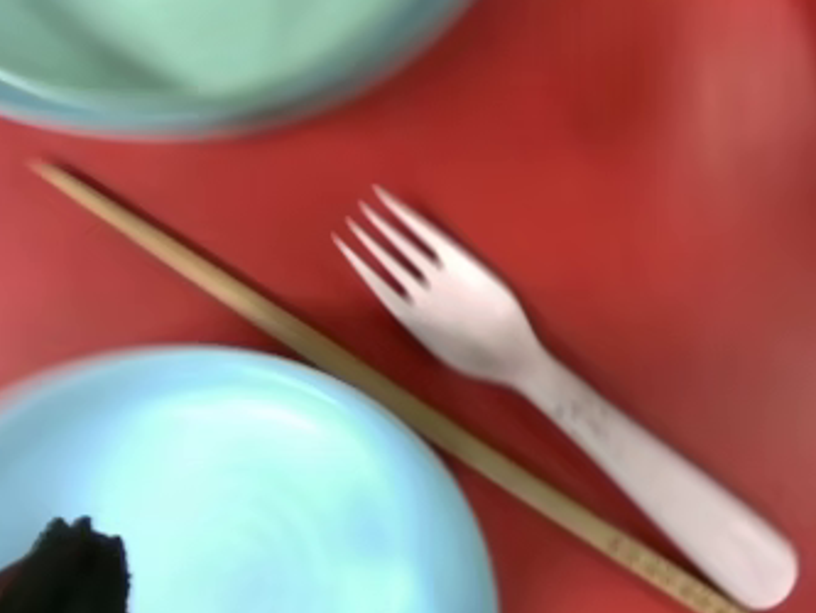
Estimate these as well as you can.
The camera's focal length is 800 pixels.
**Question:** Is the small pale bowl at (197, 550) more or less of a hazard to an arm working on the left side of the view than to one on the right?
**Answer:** More

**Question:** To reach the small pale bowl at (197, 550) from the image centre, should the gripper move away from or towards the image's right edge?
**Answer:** Away from

